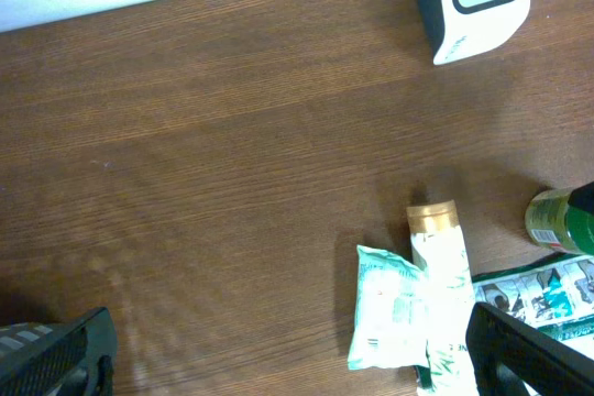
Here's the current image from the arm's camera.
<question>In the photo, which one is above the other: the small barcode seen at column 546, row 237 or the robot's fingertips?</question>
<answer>The small barcode seen at column 546, row 237.</answer>
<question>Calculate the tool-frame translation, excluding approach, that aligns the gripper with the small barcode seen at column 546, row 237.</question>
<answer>Right 0.258 metres; down 0.122 metres.</answer>
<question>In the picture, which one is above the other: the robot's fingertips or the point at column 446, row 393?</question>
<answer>The robot's fingertips.</answer>
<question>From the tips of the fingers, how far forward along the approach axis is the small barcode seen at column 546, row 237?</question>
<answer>0.237 metres.</answer>
